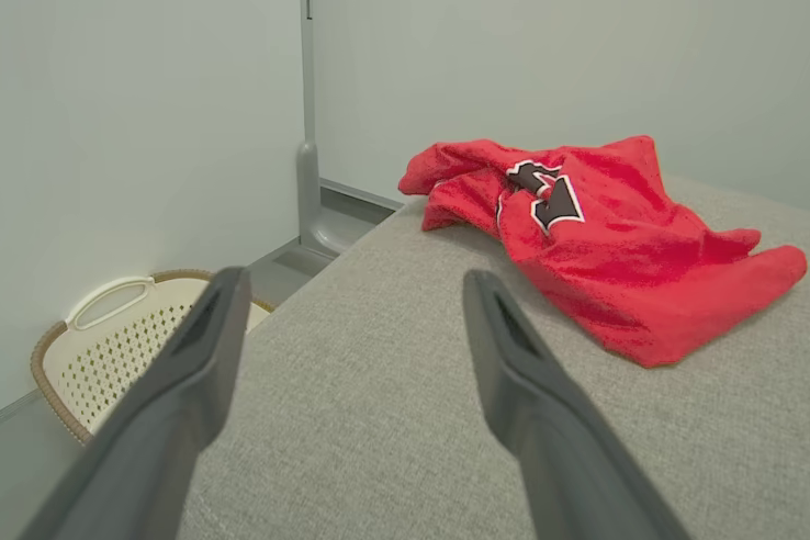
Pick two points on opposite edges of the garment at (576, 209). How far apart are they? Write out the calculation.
Real size ≈ 19.5 cm
Endpoints: (473, 142), (744, 318)
Size in the image = √((744 − 473)² + (318 − 142)²) = 323 px
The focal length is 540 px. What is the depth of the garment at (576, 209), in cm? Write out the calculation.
Depth = focal length × real size ÷ size in the image = 540 × 19.5 ÷ 323 = 32.6 cm
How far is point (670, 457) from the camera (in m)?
0.237
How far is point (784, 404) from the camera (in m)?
0.253
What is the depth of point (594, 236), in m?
0.304
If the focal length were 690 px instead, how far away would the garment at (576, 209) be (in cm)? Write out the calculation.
Depth = focal length × real size ÷ size in the image = 690 × 19.5 ÷ 323 = 41.7 cm
